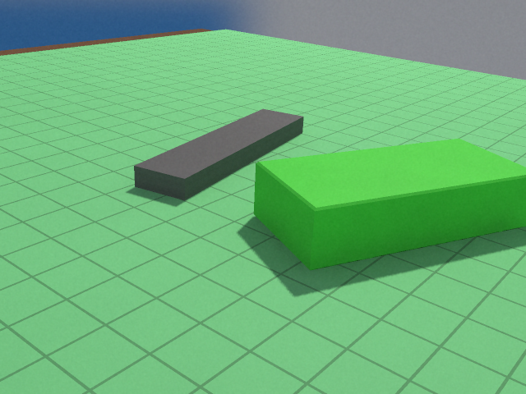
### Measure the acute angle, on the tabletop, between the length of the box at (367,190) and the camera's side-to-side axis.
roughly 25 deg

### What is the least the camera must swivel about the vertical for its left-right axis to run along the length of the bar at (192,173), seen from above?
roughly 62 deg

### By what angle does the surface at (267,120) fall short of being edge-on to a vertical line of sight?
roughly 90 deg

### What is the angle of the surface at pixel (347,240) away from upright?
roughly 0 deg

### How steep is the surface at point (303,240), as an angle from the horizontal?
roughly 90 deg

